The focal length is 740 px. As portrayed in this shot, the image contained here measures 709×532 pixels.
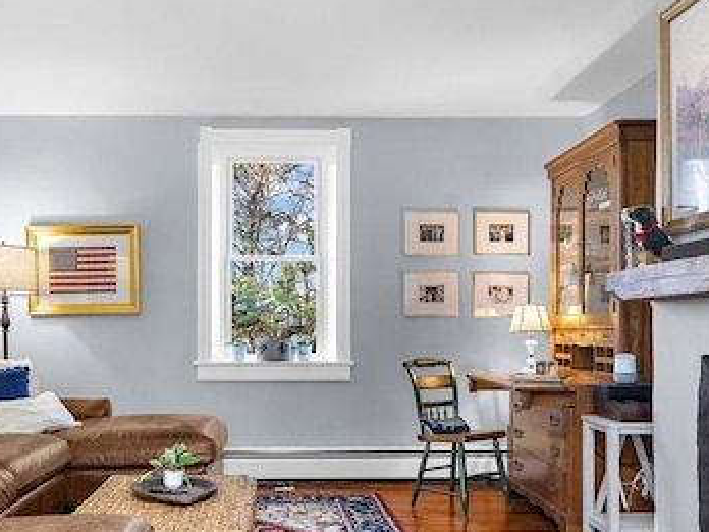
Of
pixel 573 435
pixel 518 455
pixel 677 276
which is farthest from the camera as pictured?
pixel 518 455

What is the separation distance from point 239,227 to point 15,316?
171 centimetres

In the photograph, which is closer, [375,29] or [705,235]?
[705,235]

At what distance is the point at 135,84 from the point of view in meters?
4.56

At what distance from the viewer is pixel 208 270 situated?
5.17m

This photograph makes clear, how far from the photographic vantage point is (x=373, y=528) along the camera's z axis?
151 inches

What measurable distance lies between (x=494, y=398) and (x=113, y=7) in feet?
11.7

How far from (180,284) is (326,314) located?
3.52ft

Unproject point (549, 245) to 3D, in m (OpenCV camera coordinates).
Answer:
(1.37, -0.13, 5.48)

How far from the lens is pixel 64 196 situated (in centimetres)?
510

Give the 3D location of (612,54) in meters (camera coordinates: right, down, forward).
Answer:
(1.38, -1.13, 4.35)

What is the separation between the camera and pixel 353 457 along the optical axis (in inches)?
203

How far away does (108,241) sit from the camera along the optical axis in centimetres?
508

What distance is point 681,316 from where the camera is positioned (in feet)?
10.5

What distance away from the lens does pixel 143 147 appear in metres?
5.20

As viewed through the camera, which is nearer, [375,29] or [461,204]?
[375,29]

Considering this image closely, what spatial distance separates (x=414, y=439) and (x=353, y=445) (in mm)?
434

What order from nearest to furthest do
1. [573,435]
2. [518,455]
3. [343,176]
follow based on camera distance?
[573,435]
[518,455]
[343,176]

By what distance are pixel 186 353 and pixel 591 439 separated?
2.76 metres

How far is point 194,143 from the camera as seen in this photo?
5.25m

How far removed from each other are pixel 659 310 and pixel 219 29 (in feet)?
8.08

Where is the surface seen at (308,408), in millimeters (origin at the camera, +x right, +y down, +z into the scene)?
(-328, 1014, 5169)

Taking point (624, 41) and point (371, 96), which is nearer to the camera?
point (624, 41)
